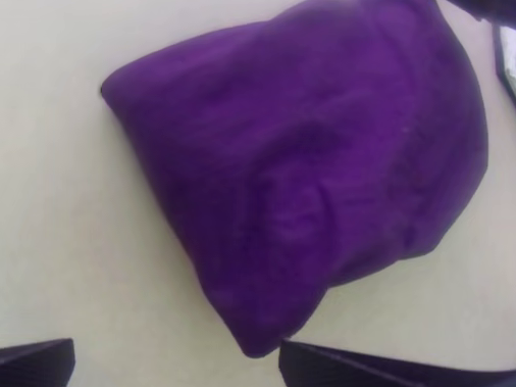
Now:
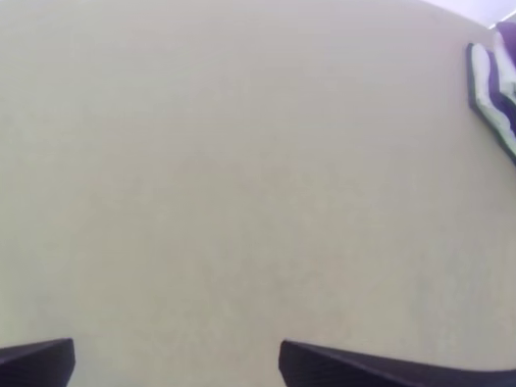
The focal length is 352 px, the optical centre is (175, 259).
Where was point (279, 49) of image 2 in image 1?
out of view
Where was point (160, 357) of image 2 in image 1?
[150, 338]
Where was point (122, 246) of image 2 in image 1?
[102, 183]
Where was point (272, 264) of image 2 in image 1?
hidden
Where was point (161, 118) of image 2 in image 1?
[164, 21]
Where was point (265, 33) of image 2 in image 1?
out of view
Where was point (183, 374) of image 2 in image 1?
[179, 360]
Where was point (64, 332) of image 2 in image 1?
[19, 302]
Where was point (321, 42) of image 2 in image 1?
out of view
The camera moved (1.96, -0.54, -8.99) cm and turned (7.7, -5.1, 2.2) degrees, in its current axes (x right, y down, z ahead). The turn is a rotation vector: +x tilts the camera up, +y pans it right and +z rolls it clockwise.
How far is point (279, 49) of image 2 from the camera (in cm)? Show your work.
Same point in image 1: out of view, so can't triangulate
Depth by eye ≈ 34.9 cm
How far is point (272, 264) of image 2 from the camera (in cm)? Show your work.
Same point in image 1: hidden, so can't triangulate
Depth by eye ≈ 33.1 cm
